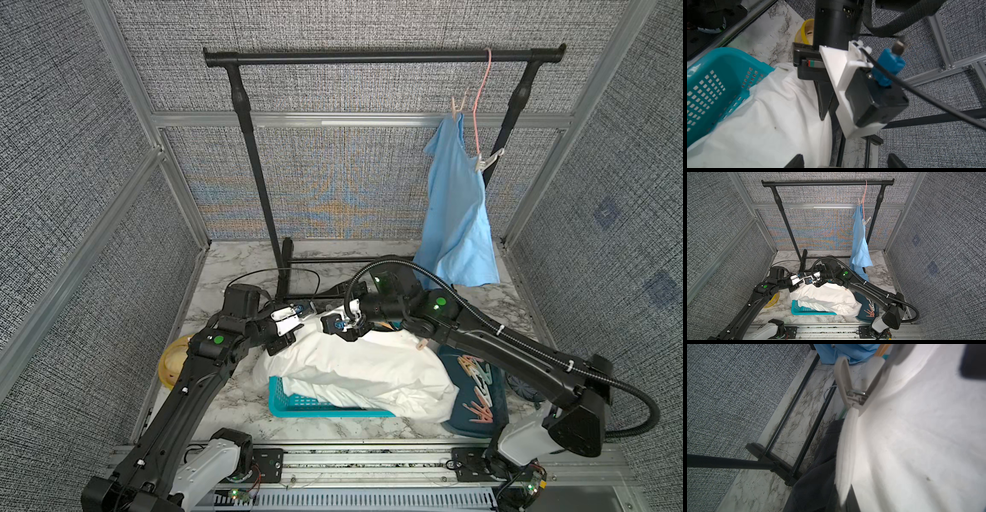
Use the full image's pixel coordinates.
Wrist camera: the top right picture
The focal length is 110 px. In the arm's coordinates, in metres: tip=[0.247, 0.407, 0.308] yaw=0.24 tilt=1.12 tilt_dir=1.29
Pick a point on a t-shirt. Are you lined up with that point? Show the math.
T-shirt: at (767, 129)
Where the gripper would land, going straight down: (806, 158)
Offset right in the picture: about -0.041 m
Offset up in the picture: about 0.031 m
Picture right, in the arm's axes = (cos(yaw), sin(yaw)) = (cos(0.24), sin(0.24)) = (0.971, 0.238)
Picture up, in the arm's axes = (-sin(yaw), cos(yaw)) = (-0.238, 0.971)
Move = offset right * picture right + offset up * picture up = -0.041 * (0.971, 0.238) + 0.031 * (-0.238, 0.971) = (-0.047, 0.020) m
Target = tip + move = (0.247, 0.407) + (-0.047, 0.020) = (0.200, 0.427) m
Distance to move = sqrt((-0.047)^2 + 0.020^2) = 0.051 m
Lined up (within 0.02 m)? 0.051 >= 0.02, so no
